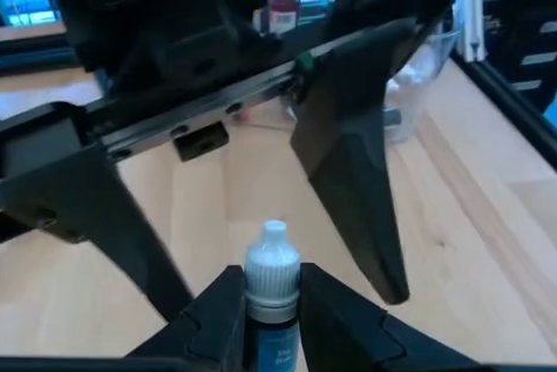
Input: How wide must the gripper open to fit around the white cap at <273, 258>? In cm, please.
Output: 1.4
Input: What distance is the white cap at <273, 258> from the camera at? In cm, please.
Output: 9.6
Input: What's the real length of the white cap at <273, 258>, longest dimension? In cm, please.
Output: 2.7
